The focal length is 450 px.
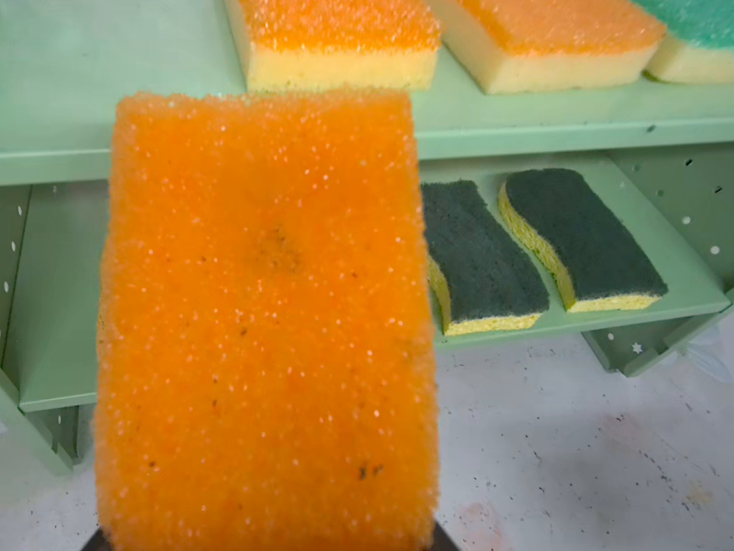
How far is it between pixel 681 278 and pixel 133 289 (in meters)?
0.425

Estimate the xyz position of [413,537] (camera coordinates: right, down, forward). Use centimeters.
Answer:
(0.6, 3.9, 7.6)

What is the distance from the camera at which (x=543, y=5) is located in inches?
7.74

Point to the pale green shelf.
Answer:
(25, 64)

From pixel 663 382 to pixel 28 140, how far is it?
55.8 cm

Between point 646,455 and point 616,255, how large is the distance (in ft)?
0.655

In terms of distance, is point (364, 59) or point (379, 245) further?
point (364, 59)

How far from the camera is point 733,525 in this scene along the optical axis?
17.17 inches

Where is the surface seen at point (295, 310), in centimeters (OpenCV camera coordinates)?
(-1.3, 0.5, 7.6)

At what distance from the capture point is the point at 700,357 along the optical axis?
54.1 cm

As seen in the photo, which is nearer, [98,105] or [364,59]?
[98,105]

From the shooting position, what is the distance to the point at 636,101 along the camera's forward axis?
20.9cm

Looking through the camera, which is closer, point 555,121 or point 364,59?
point 364,59

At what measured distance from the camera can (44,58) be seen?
14.0cm

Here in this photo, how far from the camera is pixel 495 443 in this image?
1.370ft

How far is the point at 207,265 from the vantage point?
0.241 feet

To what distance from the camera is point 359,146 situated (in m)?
0.087

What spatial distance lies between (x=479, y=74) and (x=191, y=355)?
0.163 metres
